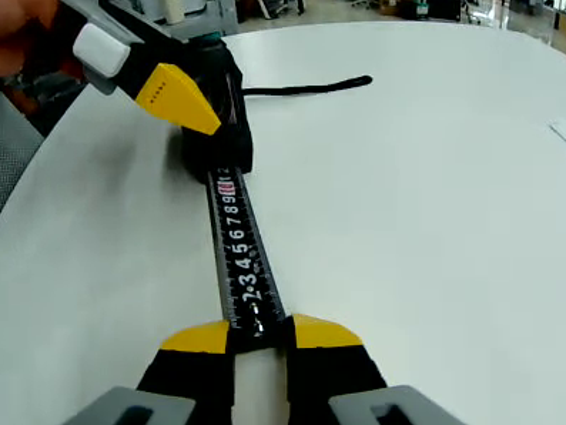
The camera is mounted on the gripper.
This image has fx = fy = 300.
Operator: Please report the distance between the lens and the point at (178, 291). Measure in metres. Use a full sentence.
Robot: From the viewpoint of this photo, the point at (178, 291) is 0.149 m away.
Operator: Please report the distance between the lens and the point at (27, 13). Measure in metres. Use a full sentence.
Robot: Looking through the camera, the point at (27, 13) is about 0.102 m away.
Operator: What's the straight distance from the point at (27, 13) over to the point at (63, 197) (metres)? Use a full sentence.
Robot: As the crow flies, the point at (27, 13) to the point at (63, 197) is 0.154 m.
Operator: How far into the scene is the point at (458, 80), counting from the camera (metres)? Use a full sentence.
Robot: From the lens, the point at (458, 80) is about 0.309 m away.
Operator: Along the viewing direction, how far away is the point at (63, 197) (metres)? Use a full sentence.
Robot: The point at (63, 197) is at a depth of 0.207 m.
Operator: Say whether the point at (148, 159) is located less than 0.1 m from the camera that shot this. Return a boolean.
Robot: False
